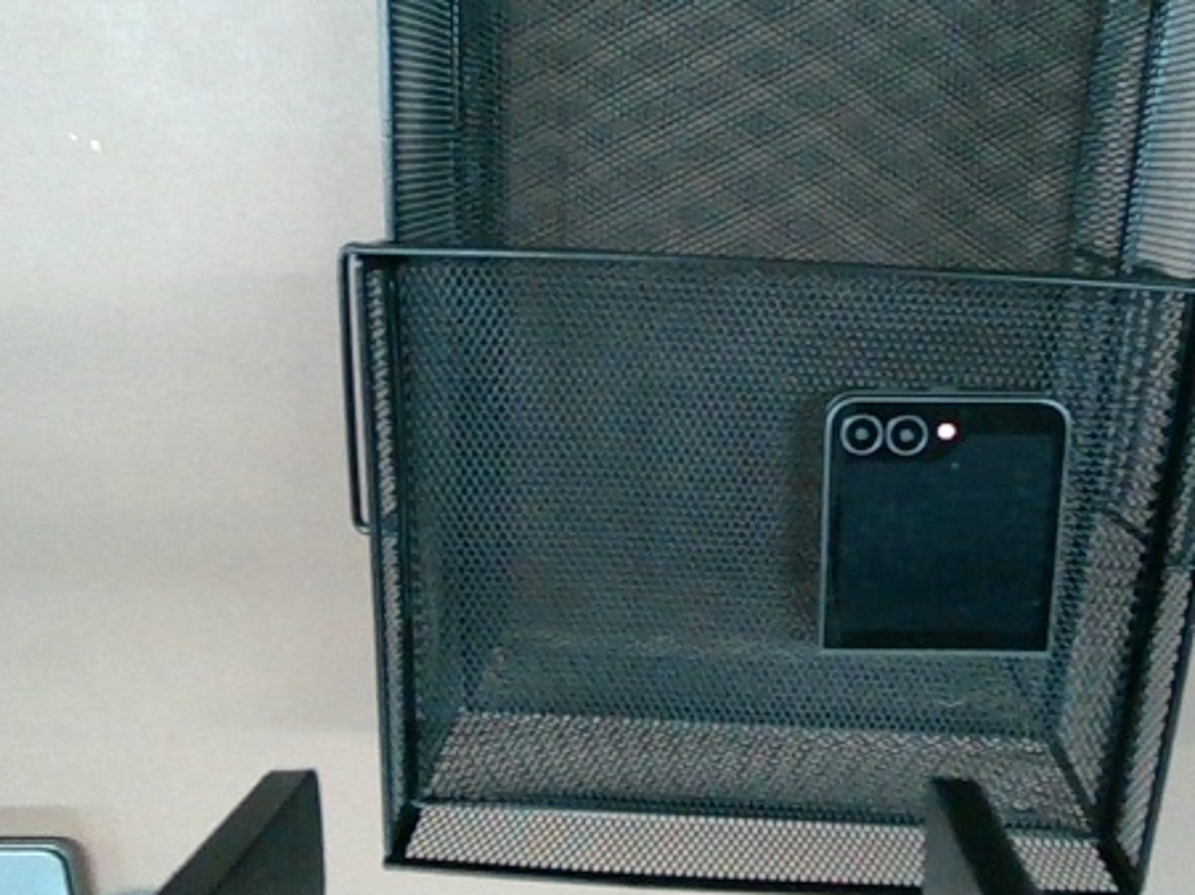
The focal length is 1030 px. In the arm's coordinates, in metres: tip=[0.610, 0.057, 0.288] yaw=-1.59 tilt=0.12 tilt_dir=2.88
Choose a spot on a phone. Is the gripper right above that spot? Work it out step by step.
Phone: pixel (944, 485)
Where the gripper would land: (687, 413)
Offset right in the picture ≈ 0.081 m
Offset up in the picture ≈ 0.010 m, ignoring height (the point only appears below the landing spot because of the viewpoint)
Picture right, in the arm's axes = (cos(yaw), sin(yaw)) = (cos(-1.59), sin(-1.59)) = (-0.019, -1.000)
Picture up, in the arm's axes = (-sin(yaw), cos(yaw)) = (1.000, -0.019)
Move = offset right × picture right + offset up × picture up = 0.081 × (-0.019, -1.000) + 0.010 × (1.000, -0.019) = (0.008, -0.081) m
New position = tip + move = (0.610, 0.057) + (0.008, -0.081) = (0.618, -0.024) m
Distance to move = √(0.008² + (-0.081)²) = 0.081 m
Lined up (within 0.02 m)? 0.081 ≥ 0.02, so no
